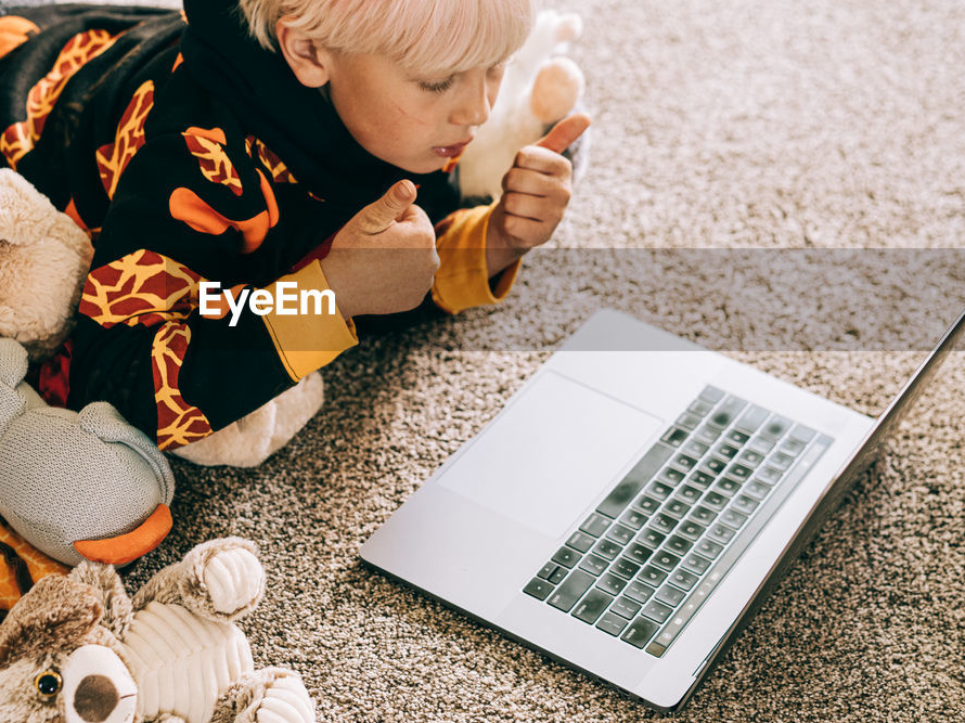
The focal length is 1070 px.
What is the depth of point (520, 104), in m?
0.959
